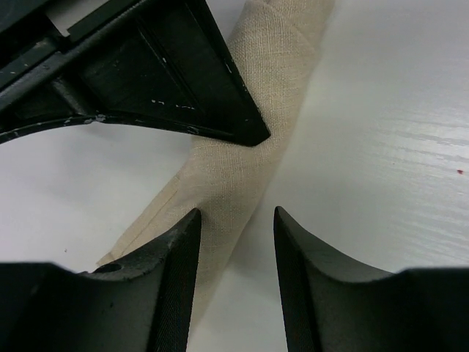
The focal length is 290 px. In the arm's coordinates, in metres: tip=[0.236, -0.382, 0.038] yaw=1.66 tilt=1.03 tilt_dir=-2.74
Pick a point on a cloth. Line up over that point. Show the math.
Cloth: pixel (223, 177)
Spot straight below the gripper: (249, 211)
Error right in the picture ≈ -0.008 m
Error up in the picture ≈ 0.019 m
Picture right, in the arm's axes = (cos(yaw), sin(yaw)) = (cos(1.66), sin(1.66)) = (-0.089, 0.996)
Picture up, in the arm's axes = (-sin(yaw), cos(yaw)) = (-0.996, -0.089)
Move = error right × picture right + error up × picture up = -0.008 × (-0.089, 0.996) + 0.019 × (-0.996, -0.089) = (-0.018, -0.010) m
New position = tip + move = (0.236, -0.382) + (-0.018, -0.010) = (0.218, -0.392) m
Length of the move = √((-0.018)² + (-0.010)²) = 0.021 m
Lined up before the move (within 0.02 m)? 0.021 ≥ 0.02, so no
